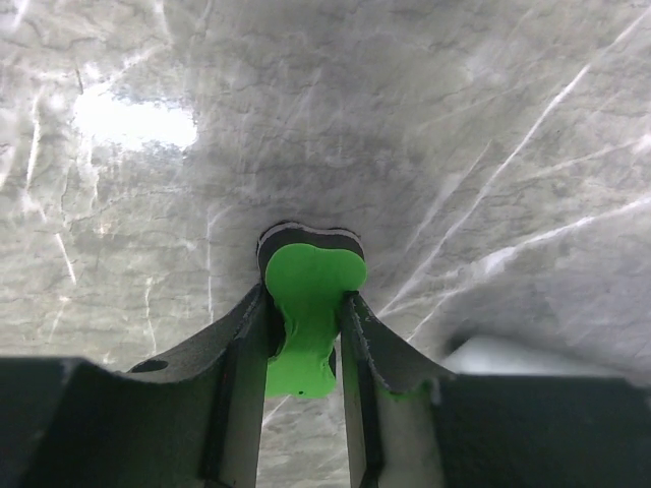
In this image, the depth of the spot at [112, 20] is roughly 10.0 cm.
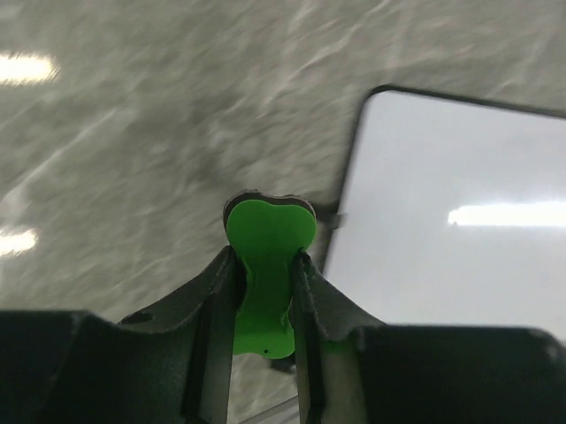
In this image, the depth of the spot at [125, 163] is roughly 23.6 cm.
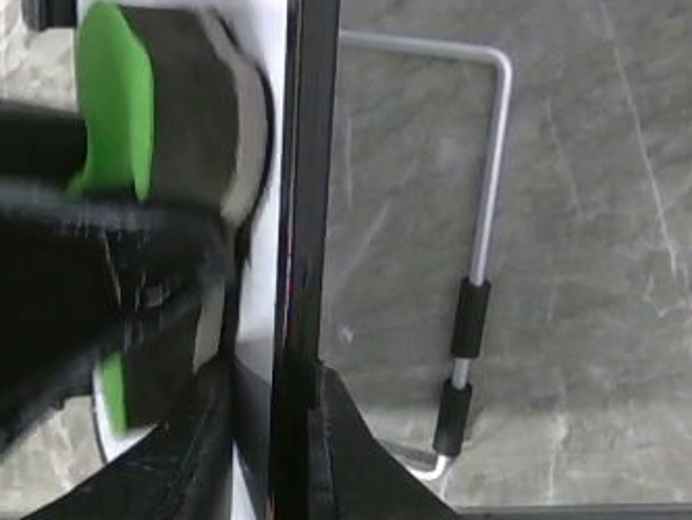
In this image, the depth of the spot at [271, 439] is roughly 11.7 cm.
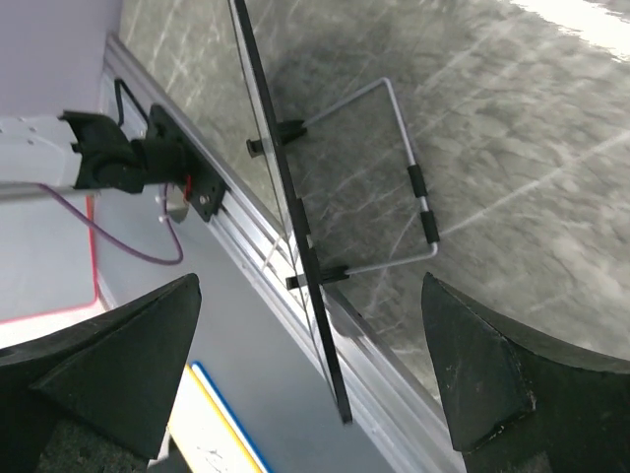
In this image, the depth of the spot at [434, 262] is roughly 31.8 cm.
